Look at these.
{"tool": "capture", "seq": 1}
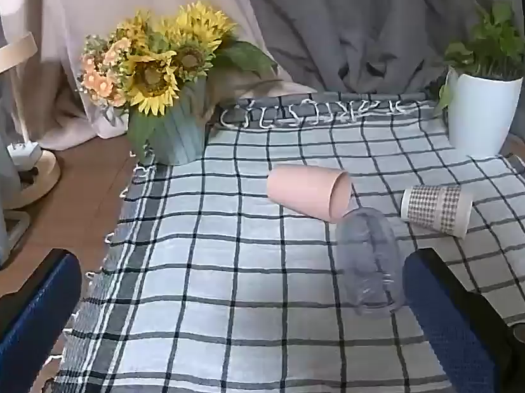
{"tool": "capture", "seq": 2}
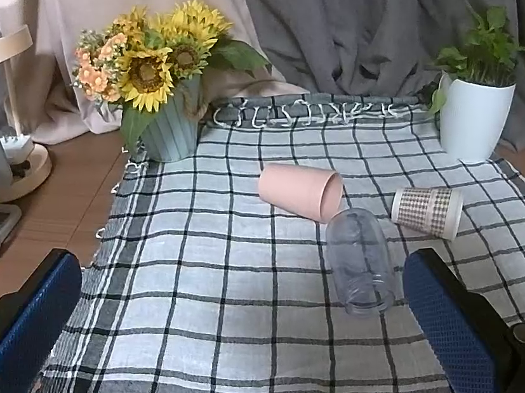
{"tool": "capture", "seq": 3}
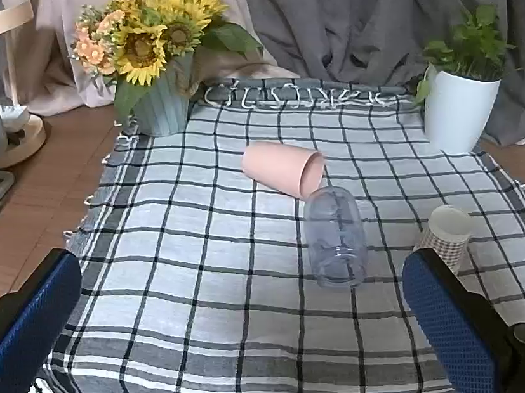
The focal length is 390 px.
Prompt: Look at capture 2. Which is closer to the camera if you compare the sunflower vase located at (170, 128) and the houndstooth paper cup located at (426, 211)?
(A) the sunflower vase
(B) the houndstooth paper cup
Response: (B)

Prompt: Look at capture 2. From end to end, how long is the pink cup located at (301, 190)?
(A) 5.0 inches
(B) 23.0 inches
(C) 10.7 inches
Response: (A)

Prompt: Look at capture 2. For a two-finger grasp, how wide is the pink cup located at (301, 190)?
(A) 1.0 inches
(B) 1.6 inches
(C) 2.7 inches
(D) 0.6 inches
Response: (C)

